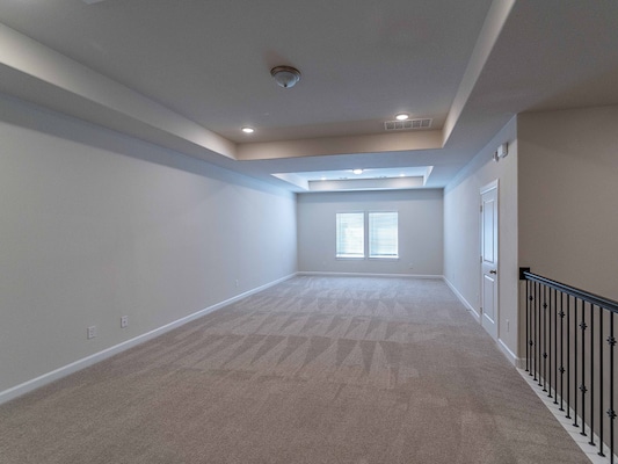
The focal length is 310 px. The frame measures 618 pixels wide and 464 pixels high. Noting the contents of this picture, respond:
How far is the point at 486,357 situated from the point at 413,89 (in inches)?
117

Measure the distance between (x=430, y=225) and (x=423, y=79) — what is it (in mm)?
6121

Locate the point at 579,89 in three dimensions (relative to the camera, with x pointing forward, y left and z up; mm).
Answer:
(2402, -2279, 1197)

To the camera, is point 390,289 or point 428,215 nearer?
point 390,289

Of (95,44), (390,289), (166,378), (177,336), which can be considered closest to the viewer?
(95,44)

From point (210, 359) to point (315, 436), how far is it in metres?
1.75

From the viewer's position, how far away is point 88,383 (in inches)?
120

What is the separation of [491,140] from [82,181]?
15.6ft

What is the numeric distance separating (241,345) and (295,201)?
6.07 m

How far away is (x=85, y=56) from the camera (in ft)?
8.85

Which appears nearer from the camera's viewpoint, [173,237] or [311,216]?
[173,237]

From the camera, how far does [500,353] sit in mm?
3311

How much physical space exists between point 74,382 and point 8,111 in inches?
97.3

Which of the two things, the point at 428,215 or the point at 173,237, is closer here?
the point at 173,237

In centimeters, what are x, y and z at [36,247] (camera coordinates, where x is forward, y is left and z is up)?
(302, 246, -14)

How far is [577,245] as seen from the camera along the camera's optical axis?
276 cm

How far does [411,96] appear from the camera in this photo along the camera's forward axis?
3.25 m

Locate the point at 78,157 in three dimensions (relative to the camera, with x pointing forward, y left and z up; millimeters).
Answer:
(3373, 2351, 770)

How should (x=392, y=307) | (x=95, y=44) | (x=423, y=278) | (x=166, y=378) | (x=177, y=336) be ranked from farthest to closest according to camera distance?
1. (x=423, y=278)
2. (x=392, y=307)
3. (x=177, y=336)
4. (x=166, y=378)
5. (x=95, y=44)

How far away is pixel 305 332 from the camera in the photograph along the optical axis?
13.9 ft

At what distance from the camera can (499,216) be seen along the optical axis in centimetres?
341

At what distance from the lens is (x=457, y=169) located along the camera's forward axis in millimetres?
5772

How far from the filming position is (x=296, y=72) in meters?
2.75
